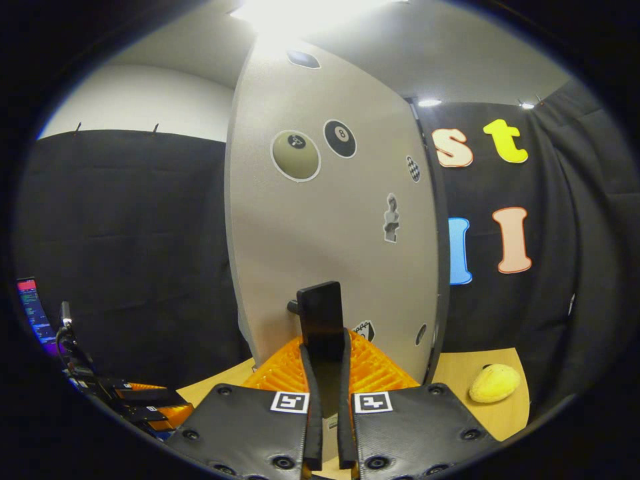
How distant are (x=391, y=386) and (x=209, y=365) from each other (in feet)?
3.246

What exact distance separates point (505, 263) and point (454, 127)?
67.3cm

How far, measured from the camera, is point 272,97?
131 millimetres

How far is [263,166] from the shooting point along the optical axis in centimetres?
12.8

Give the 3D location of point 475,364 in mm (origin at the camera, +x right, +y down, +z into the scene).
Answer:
(556, 507, 480)

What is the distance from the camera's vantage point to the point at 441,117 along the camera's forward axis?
0.674m

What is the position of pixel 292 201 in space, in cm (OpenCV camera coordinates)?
(-1.9, -3.0, 14.1)

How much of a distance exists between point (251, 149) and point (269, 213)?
0.050 m

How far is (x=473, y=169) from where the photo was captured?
2.072ft

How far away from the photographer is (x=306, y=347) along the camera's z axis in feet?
0.382

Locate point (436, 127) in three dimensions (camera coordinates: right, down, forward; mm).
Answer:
(482, -545, 678)

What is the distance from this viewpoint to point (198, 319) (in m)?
0.712

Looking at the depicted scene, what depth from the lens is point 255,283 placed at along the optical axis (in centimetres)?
12.0

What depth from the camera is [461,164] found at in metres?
0.642

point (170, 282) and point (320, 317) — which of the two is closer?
point (320, 317)

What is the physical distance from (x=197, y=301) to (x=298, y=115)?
0.846 m

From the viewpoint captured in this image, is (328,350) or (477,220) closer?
(328,350)

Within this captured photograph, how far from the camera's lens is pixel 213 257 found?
78.6cm

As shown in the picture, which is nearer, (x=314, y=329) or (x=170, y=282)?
(x=314, y=329)

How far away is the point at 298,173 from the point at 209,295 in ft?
2.677

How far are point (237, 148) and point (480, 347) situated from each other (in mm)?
1047
